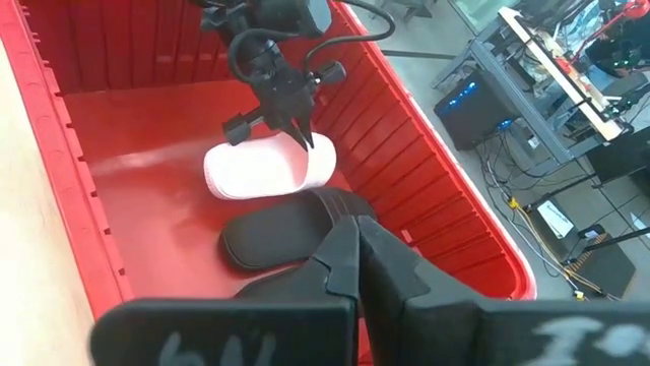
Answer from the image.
Can you estimate how wide the pale pink slide seen at (x=262, y=168) actually is? A rough figure will do. 85 millimetres
Estimate the distance from the camera to the black slide seen at (x=271, y=238). A rough figure will do. 472 millimetres
The bin — depth? A rough figure will do. 514 millimetres
